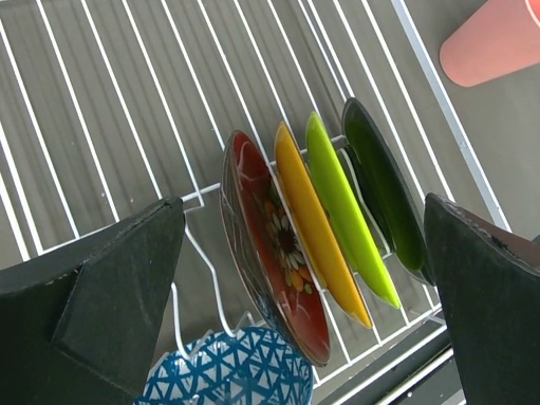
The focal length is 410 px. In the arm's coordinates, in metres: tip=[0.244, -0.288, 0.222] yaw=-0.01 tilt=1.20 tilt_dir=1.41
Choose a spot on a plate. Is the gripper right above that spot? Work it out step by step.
Plate: pixel (309, 215)
Spot straight below the gripper: (252, 227)
Gap right in the image ≈ 0.032 m
Gap up in the image ≈ 0.008 m
Image right, in the arm's axes = (cos(yaw), sin(yaw)) = (cos(-0.01), sin(-0.01)) = (1.000, -0.010)
Image up, in the arm's axes = (-sin(yaw), cos(yaw)) = (0.010, 1.000)
Move = gap right × image right + gap up × image up = 0.032 × (1.000, -0.010) + 0.008 × (0.010, 1.000) = (0.032, 0.008) m
Target = tip + move = (0.244, -0.288) + (0.032, 0.008) = (0.276, -0.280) m
Length of the move = √(0.032² + 0.008²) = 0.033 m
Lined up (within 0.02 m)? 0.033 ≥ 0.02, so no
